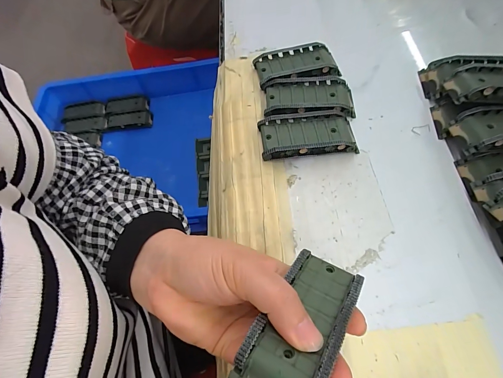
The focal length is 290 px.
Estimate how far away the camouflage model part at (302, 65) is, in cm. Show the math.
Opposite edges: (254, 67), (333, 58)
Actual span ~ 9.4 cm
Span in the image = sqrt((333 - 254)**2 + (67 - 58)**2) = 80 px
Distance = focal length * actual span / span in the image = 290 * 9.4 / 80 = 34.1 cm
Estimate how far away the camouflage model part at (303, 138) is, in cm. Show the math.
Opposite edges: (262, 141), (353, 133)
Actual span ~ 9.3 cm
Span in the image = sqrt((353 - 262)**2 + (141 - 133)**2) = 91 px
Distance = focal length * actual span / span in the image = 290 * 9.3 / 91 = 29.6 cm
